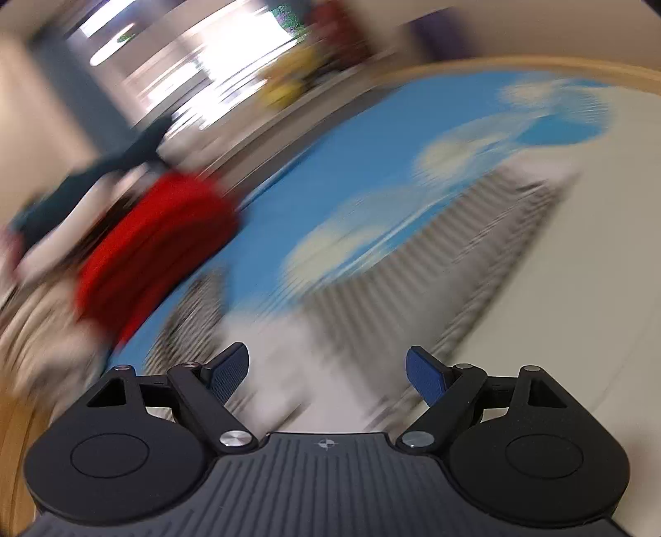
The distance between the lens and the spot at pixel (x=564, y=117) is 39 centimetres.
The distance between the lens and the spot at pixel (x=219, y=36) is 155 centimetres.
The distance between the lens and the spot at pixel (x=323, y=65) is 121 centimetres.
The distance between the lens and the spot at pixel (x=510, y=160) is 40 centimetres.
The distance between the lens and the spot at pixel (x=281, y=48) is 165 centimetres.
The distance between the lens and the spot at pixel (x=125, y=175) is 83 centimetres.
